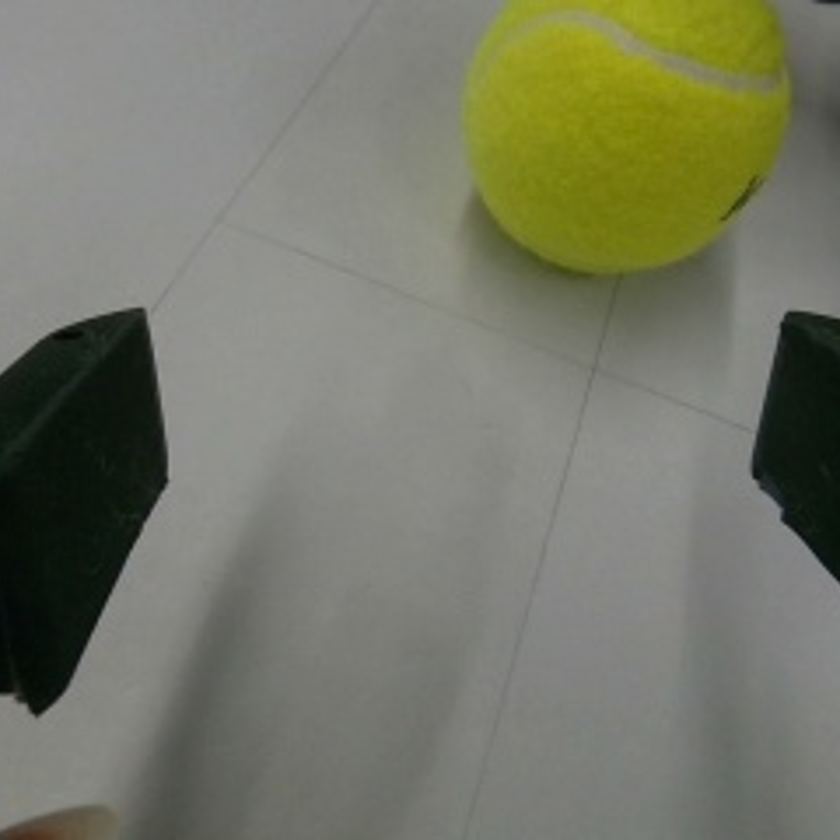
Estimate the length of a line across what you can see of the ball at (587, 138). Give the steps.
Actual size: about 6.0 cm
Edge pixels: (467, 138), (782, 138)
Size in pixels = 782 - 467 = 315 px
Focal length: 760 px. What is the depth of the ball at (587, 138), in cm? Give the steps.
Depth = focal length * actual size / size in pixels = 760 * 6.0 / 315 = 14.5 cm
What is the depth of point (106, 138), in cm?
18.2
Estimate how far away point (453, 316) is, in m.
0.172
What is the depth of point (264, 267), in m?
0.169
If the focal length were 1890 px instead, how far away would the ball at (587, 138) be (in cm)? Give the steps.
Depth = focal length * actual size / size in pixels = 1890 * 6.0 / 315 = 36.0 cm
